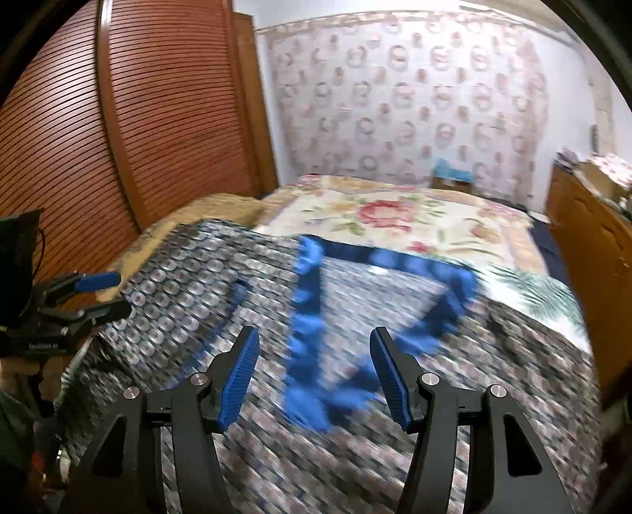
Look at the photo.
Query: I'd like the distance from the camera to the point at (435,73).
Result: 1145 mm
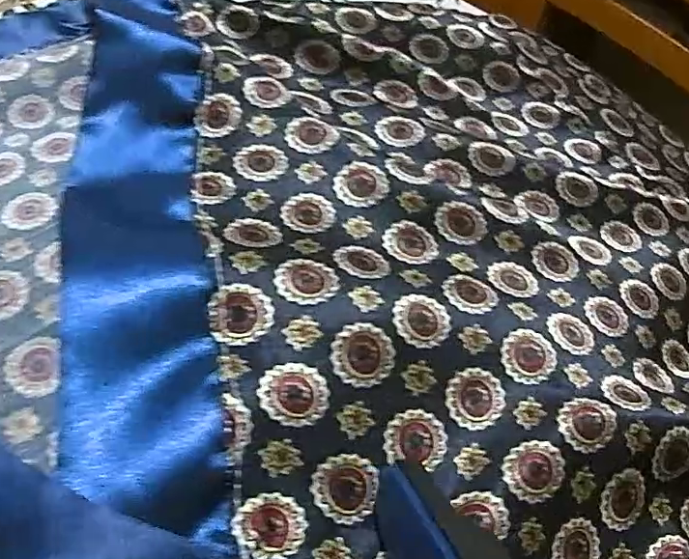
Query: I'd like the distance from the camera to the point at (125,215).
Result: 161 mm
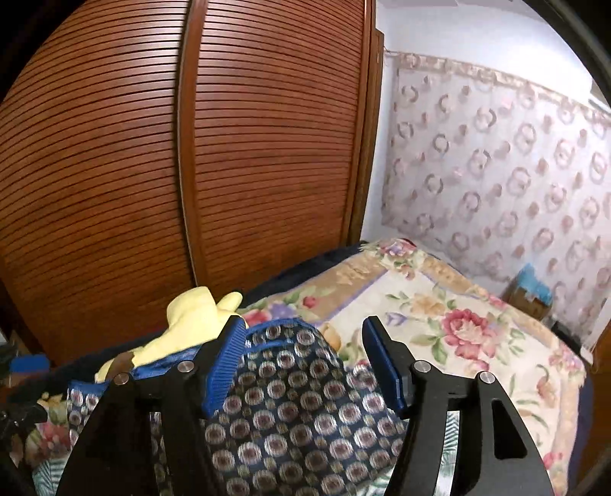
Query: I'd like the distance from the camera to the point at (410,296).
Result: 833 mm
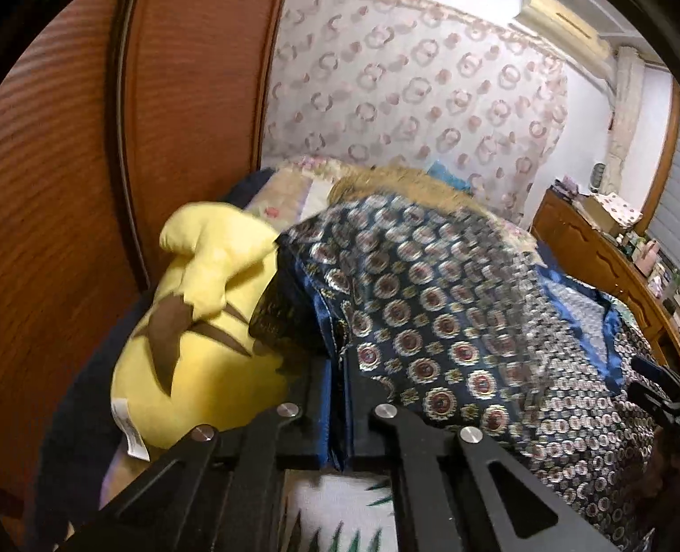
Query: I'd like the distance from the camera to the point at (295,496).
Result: 108 mm
